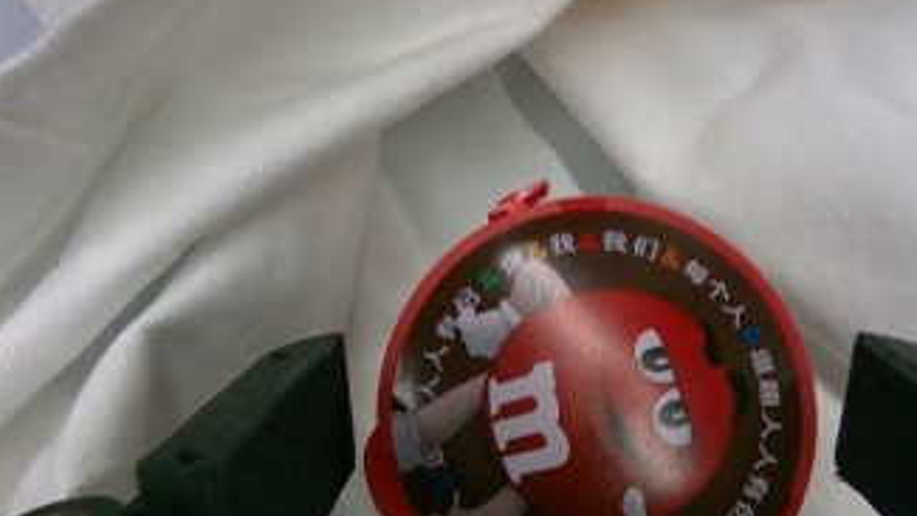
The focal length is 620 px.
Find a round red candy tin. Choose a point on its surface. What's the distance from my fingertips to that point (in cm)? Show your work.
Where the fingertips would meet: at (591, 359), depth ~ 11.2 cm
Round red candy tin: at (591, 444), depth ~ 8.3 cm
Ahead = object depth - fingertip depth = 8.3 - 11.2 = -2.9 cm
Right of the fingertips ~ -0.2 cm
Down from the fingertips ~ 1.0 cm
Straight-line distance = sqrt(ahead**2 + right**2 + down**2) = sqrt((-2.9)**2 + (-0.2)**2 + 1.0**2) = 3.1 cm
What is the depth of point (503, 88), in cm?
17.3
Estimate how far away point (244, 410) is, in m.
0.072
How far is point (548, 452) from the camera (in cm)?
8.3
